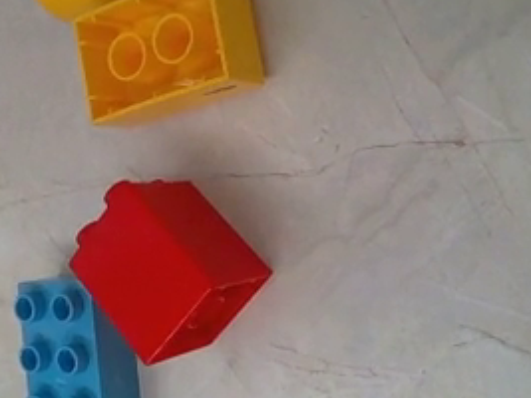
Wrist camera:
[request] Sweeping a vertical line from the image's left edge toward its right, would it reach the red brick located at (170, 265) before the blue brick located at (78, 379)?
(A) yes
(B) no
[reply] (B)
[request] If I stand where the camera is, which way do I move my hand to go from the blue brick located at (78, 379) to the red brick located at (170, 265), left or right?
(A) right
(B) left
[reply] (A)
